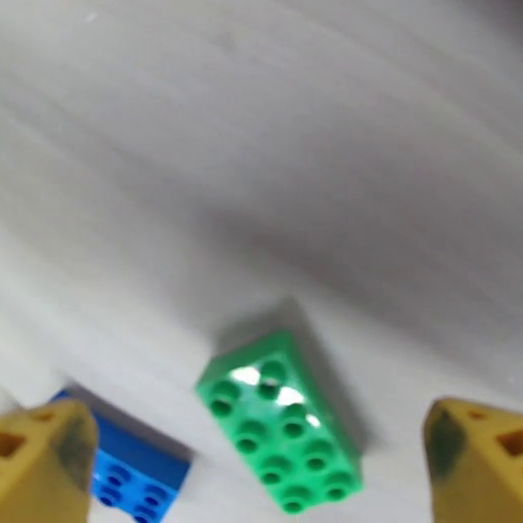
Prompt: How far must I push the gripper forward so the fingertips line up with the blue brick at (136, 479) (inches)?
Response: 0.6 in

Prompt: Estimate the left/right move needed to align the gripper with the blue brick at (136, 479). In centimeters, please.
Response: 5.1 cm left

